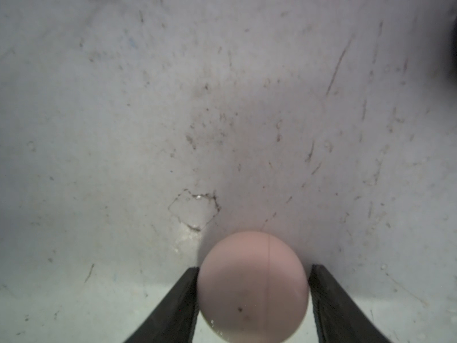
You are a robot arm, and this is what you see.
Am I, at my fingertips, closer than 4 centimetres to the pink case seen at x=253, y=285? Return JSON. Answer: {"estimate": true}
